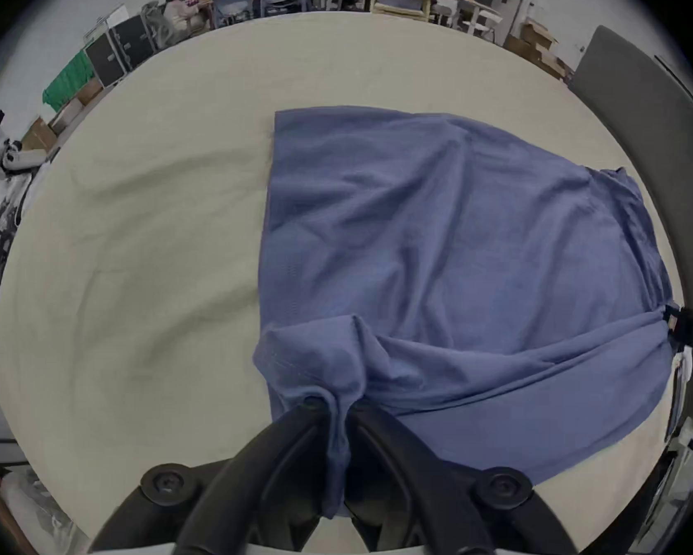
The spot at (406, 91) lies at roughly 21 centimetres from the camera.
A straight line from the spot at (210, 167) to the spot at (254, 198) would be 6 centimetres long.
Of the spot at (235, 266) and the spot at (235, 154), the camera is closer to the spot at (235, 266).
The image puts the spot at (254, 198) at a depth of 15 centimetres.
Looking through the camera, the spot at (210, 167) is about 16 centimetres away.
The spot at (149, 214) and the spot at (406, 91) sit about 29 centimetres from each other.
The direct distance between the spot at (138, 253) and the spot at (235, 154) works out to 11 centimetres.
